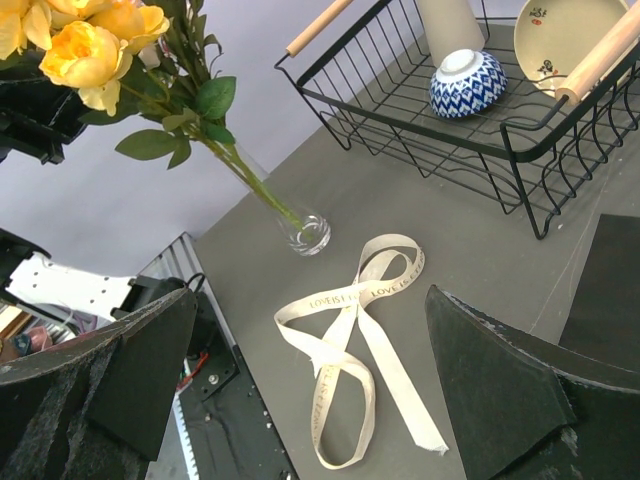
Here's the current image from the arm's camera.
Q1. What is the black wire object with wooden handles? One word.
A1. Basket

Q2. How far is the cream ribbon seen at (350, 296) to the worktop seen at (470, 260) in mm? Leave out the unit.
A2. 155

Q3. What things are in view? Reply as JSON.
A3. ["yellow flowers", "glass vase", "wire basket", "blue and white bowl", "plate", "cream ribbon", "grey table", "gripper fingers", "robot arm"]

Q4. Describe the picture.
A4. A gripper's two dark fingers reach over a grey table with a loosely looped printed ribbon, yellow flowers in a glass vase, and a black wire basket holding dishes.

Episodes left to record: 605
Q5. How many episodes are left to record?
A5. 605 episodes

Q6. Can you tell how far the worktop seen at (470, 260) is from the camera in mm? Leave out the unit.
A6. 468

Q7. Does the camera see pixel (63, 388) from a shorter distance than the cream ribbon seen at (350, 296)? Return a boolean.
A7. True

